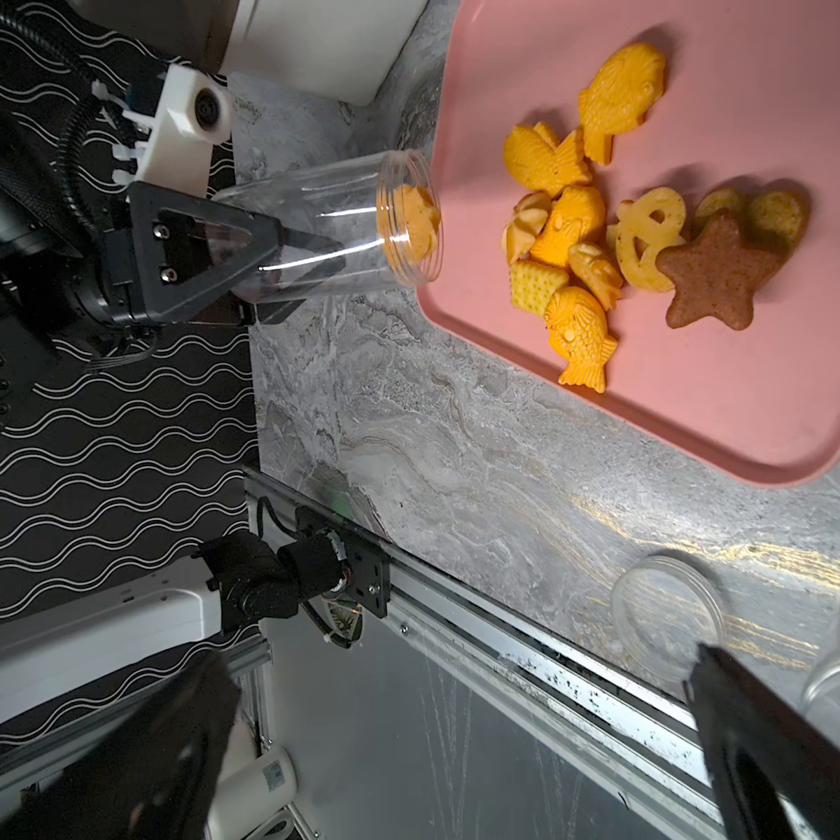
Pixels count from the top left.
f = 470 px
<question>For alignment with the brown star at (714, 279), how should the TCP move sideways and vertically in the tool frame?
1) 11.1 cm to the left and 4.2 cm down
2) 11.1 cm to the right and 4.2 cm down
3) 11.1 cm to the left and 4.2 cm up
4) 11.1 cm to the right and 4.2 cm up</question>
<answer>4) 11.1 cm to the right and 4.2 cm up</answer>
